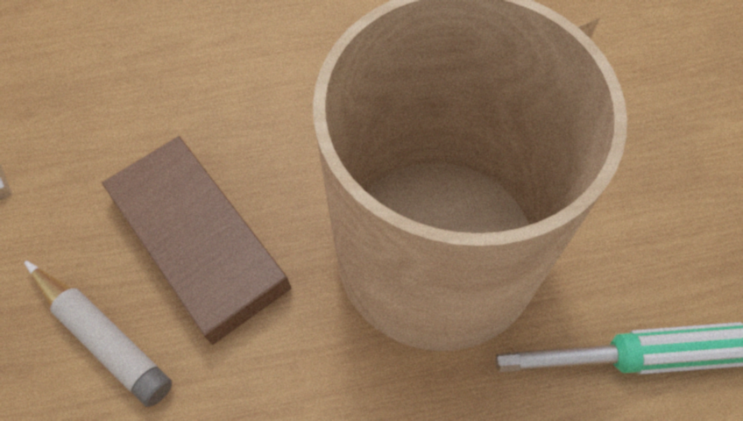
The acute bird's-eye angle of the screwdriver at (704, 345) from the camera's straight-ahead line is 87°.
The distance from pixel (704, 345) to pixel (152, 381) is 26 centimetres.
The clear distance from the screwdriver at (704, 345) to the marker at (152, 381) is 15 centimetres.
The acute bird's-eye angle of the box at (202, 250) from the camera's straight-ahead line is 36°.
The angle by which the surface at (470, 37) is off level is 90°.
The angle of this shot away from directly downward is 26°.
